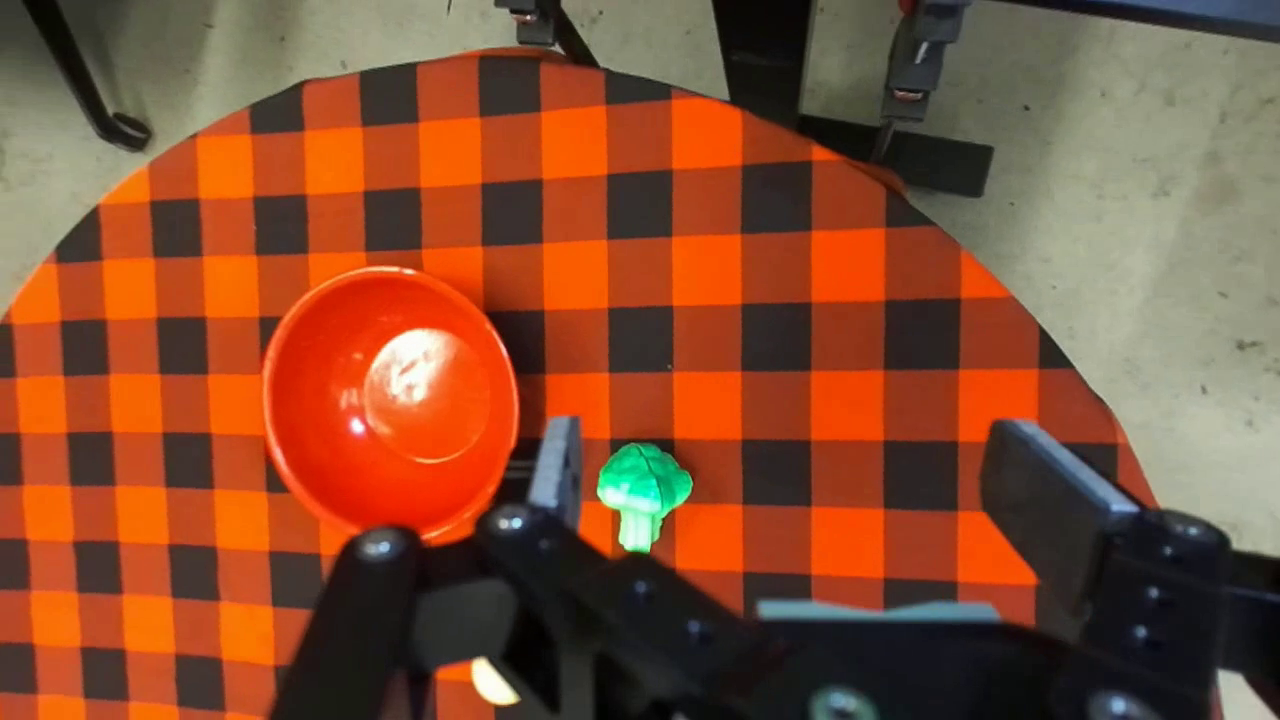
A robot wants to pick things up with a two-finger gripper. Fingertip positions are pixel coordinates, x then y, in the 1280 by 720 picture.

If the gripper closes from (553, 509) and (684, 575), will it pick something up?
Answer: No

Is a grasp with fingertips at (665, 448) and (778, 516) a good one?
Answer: No

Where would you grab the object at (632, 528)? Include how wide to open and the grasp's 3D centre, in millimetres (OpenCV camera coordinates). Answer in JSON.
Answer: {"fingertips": [[597, 447], [684, 528]], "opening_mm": 68, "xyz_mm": [0, 72, 423]}

